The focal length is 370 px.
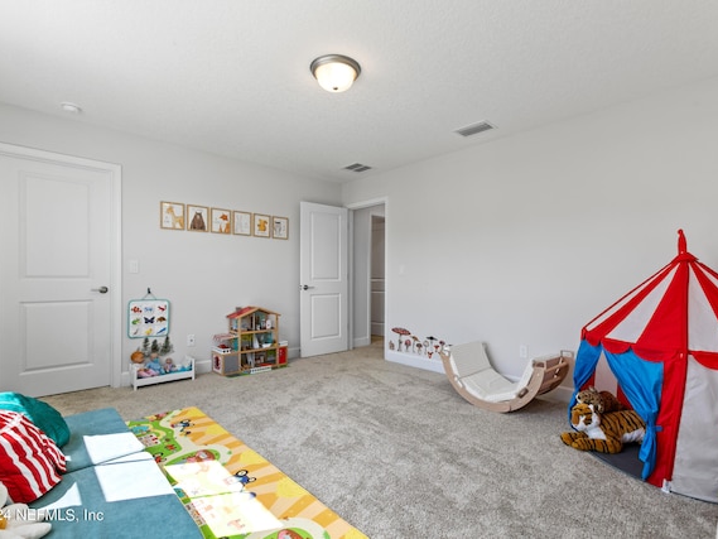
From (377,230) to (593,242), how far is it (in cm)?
431

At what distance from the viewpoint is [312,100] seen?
2.95 m

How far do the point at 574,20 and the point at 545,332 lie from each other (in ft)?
7.89

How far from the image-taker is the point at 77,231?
3.48 meters

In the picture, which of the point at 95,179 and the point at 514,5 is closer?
the point at 514,5

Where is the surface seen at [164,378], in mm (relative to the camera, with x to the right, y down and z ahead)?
(-1900, 1063, 3725)

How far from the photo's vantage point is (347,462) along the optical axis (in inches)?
85.8

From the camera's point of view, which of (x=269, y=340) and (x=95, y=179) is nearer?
(x=95, y=179)

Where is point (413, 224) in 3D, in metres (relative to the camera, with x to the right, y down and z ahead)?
(0.67, -0.55, 4.55)

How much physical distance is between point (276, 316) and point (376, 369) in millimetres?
1355

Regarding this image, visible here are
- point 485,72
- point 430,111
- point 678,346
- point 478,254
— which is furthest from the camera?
point 478,254

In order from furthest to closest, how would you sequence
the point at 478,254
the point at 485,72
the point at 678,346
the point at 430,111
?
1. the point at 478,254
2. the point at 430,111
3. the point at 485,72
4. the point at 678,346

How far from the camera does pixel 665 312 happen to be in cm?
204

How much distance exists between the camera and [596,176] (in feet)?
10.1

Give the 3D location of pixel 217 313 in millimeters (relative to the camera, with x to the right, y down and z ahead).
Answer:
(-1606, 503, 4317)

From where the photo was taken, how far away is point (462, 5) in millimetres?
1902

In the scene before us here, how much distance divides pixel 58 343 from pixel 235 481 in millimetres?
2511

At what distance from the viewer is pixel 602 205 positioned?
304 centimetres

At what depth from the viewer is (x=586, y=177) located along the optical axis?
3134 mm

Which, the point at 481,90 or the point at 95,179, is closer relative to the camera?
the point at 481,90

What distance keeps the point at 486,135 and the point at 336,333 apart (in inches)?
124

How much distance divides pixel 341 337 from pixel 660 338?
3.88m

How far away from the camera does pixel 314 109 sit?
10.2ft
